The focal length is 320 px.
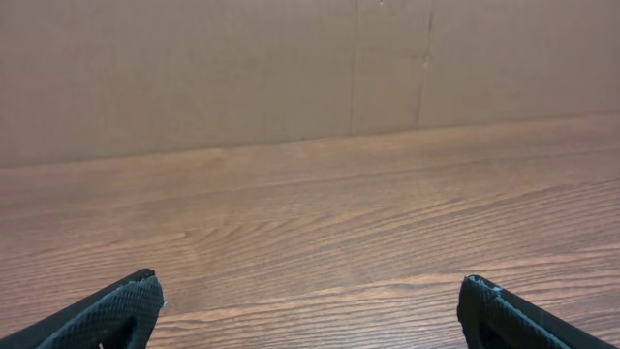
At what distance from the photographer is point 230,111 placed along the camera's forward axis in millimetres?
586

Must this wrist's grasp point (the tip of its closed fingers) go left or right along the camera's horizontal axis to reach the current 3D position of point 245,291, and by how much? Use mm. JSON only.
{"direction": "left", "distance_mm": 63}

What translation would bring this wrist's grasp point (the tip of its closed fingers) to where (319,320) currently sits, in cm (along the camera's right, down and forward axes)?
(0.8, 9.5, 18.3)

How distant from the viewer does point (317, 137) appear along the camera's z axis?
0.638 meters

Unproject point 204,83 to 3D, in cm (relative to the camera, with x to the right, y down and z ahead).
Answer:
(-18.8, -16.2, 55.7)

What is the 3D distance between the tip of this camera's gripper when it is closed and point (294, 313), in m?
0.211

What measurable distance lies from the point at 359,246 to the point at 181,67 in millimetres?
425

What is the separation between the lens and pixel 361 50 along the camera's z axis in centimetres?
57.3

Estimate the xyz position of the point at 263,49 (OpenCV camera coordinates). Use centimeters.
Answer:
(-8.2, -21.8, 54.6)

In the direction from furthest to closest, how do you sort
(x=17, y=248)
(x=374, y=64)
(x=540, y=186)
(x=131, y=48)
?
1. (x=374, y=64)
2. (x=131, y=48)
3. (x=540, y=186)
4. (x=17, y=248)

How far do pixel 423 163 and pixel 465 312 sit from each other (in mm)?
465

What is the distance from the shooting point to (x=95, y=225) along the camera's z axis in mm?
408

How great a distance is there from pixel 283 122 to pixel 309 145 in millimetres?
68

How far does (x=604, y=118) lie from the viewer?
68.7 centimetres

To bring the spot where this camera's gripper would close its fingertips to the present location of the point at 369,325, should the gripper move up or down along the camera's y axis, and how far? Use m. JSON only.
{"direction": "down", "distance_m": 0.097}

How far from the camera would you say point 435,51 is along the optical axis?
0.597 metres

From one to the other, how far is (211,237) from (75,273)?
144 mm

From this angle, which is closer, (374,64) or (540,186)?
(540,186)

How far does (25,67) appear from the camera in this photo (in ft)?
1.652

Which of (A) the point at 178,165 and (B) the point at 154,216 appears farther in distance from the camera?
(A) the point at 178,165

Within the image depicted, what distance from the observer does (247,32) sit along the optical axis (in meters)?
0.529

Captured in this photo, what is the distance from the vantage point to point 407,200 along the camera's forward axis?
0.437 metres

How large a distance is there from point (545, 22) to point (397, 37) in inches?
12.01

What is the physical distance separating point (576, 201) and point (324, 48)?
448 millimetres

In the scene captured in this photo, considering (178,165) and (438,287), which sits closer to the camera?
(438,287)

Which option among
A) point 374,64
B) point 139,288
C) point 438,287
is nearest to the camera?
point 139,288

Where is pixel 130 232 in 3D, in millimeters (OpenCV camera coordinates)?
(-228, 72, 394)
